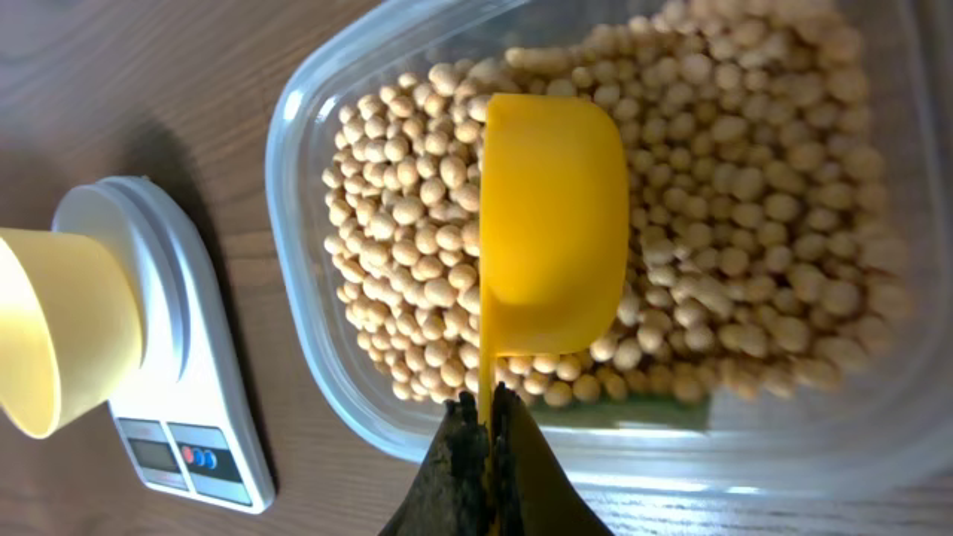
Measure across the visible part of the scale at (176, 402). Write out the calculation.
Actual size ≈ 21.8 cm
Opposite edges: (110, 178), (213, 503)
Size in pixels = sqrt((213 - 110)^2 + (503 - 178)^2) = 341 px
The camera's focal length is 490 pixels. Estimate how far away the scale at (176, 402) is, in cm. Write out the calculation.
Distance from the camera = focal length * actual size / size in pixels = 490 * 21.8 / 341 = 31.3 cm
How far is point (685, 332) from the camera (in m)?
0.112
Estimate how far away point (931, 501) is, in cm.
13.6
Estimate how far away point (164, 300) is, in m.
0.266
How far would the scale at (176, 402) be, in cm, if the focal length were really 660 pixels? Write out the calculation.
Distance from the camera = focal length * actual size / size in pixels = 660 * 21.8 / 341 = 42.2 cm
